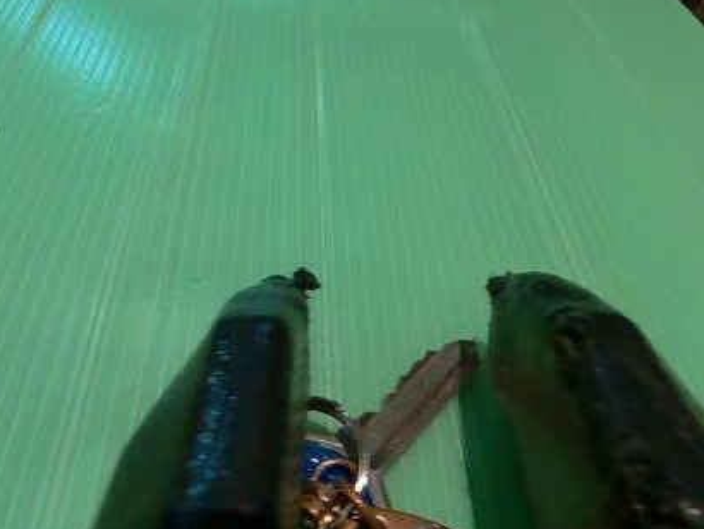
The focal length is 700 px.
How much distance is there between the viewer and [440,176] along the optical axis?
0.500ft

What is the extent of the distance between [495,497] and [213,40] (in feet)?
0.452

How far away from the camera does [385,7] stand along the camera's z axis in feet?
0.694

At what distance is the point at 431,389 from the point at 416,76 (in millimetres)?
103

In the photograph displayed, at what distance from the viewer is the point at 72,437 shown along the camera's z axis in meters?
0.097

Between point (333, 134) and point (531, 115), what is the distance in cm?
5.5

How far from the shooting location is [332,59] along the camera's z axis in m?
0.184

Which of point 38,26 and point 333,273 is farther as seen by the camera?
point 38,26

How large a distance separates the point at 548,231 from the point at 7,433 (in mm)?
105

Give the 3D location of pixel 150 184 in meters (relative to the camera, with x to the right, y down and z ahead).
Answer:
(-0.040, -0.016, 0.137)

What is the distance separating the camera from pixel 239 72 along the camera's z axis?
17.2 cm

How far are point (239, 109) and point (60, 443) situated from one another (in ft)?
0.295

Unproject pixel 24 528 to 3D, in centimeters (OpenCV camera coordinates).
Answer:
(-4.1, 3.3, 8.8)

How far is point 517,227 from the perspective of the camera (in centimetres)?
14.4

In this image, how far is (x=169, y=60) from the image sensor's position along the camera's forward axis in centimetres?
17.2

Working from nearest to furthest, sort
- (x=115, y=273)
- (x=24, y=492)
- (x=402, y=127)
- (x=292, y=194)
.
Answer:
(x=24, y=492) < (x=115, y=273) < (x=292, y=194) < (x=402, y=127)

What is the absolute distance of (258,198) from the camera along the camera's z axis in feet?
0.455

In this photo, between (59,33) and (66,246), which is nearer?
(66,246)

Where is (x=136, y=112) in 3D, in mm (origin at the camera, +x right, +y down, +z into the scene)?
(-49, -35, 154)

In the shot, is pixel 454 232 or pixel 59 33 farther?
pixel 59 33

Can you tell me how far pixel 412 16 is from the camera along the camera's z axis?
0.210 m

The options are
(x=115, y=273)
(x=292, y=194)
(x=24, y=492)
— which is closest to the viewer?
(x=24, y=492)
